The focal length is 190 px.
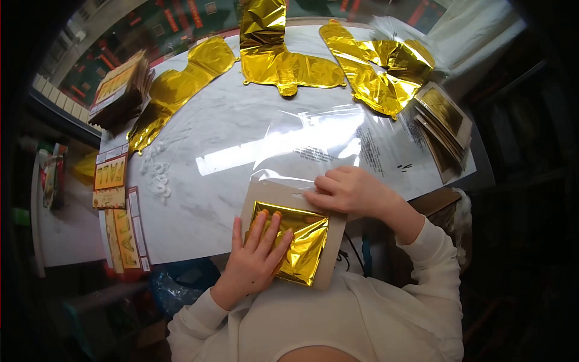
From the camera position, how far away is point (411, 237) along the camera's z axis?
27.6 centimetres

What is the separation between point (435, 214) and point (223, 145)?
0.93 metres

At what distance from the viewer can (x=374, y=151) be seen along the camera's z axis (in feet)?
1.23

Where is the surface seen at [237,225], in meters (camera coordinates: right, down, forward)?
(-0.107, 0.061, 0.328)

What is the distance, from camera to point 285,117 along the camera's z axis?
369 millimetres

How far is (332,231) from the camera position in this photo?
0.32 metres

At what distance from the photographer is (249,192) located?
347 millimetres

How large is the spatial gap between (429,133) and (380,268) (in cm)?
83.5

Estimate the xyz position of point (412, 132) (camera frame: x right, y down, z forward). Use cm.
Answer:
(30.1, -15.4, 39.1)

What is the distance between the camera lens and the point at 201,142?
1.149ft

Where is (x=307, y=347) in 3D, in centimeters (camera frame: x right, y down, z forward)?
(1.6, 21.9, 19.4)

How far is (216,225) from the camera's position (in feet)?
1.09

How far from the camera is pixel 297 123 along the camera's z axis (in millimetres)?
370

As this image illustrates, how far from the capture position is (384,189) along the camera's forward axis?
27.8cm

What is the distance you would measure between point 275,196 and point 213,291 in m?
0.22
